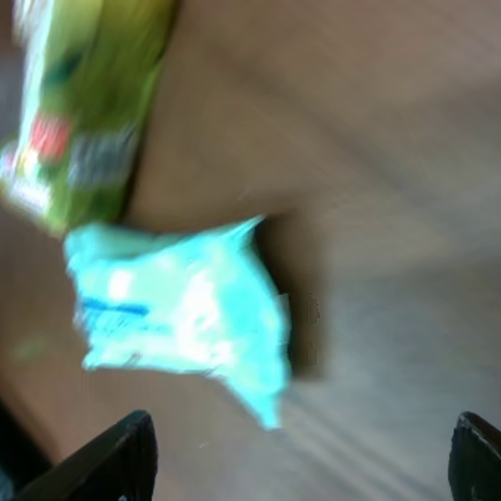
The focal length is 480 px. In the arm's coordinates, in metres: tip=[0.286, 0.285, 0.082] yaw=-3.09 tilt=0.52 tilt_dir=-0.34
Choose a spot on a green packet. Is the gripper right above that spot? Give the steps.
Green packet: at (58, 170)
Spot straight below the gripper: (418, 308)
Gap right in the image ≈ -0.139 m
Gap up in the image ≈ 0.047 m
Image right, in the arm's axes = (cos(yaw), sin(yaw)) = (cos(-3.09), sin(-3.09)) = (-0.999, -0.052)
Image up, in the arm's axes = (-sin(yaw), cos(yaw)) = (0.052, -0.999)
Move = gap right × image right + gap up × image up = -0.139 × (-0.999, -0.052) + 0.047 × (0.052, -0.999) = (0.141, -0.040) m
Goal = tip + move = (0.286, 0.285) + (0.141, -0.040) = (0.427, 0.245) m
Distance to move = √(0.141² + (-0.040)²) = 0.147 m
Lined up (within 0.02 m)? 0.147 ≥ 0.02, so no
